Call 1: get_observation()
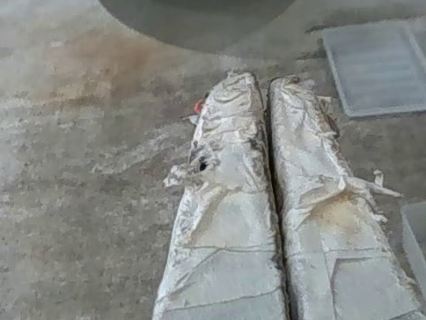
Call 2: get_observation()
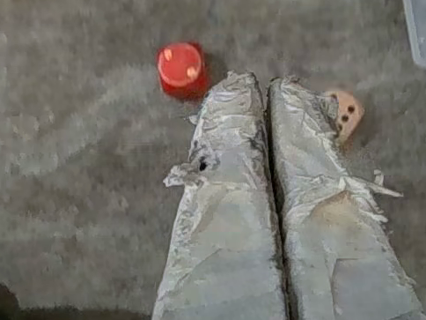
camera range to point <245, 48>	64.4 cm
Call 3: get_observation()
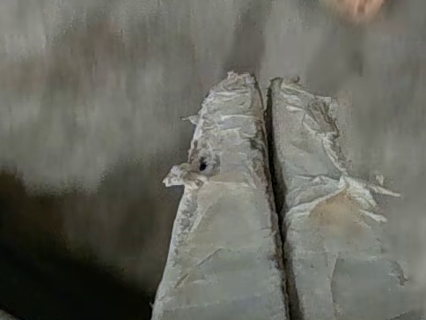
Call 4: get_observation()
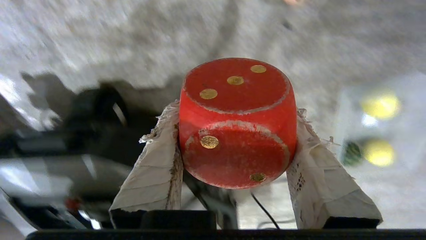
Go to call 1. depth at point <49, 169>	104.7 cm
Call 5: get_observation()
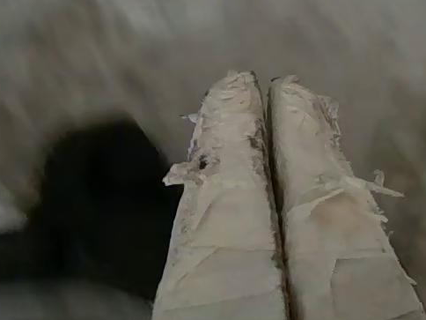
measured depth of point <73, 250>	38.6 cm
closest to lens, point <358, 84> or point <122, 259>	point <122, 259>
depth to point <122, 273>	36.1 cm
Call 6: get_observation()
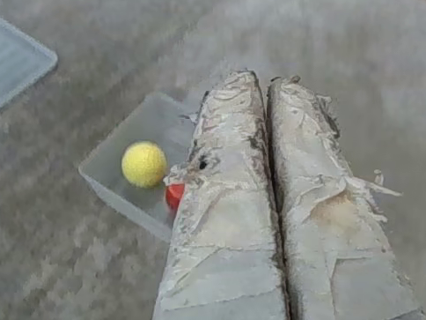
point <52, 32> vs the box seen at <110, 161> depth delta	19.5 cm
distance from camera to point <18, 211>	87.7 cm
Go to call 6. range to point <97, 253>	82.5 cm
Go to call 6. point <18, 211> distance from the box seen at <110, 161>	15.9 cm
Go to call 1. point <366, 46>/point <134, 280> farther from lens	point <366, 46>
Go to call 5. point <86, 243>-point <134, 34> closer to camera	point <86, 243>
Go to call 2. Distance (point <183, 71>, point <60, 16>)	18.5 cm
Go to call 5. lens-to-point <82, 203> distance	45.3 cm
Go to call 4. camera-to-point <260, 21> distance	41.3 cm
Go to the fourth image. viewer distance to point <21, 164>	33.1 cm
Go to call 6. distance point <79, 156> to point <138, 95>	15.5 cm
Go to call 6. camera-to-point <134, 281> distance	79.6 cm
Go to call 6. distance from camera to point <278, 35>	105.8 cm
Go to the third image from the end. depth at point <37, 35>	46.4 cm
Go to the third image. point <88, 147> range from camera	60.7 cm
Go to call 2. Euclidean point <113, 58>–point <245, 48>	15.4 cm
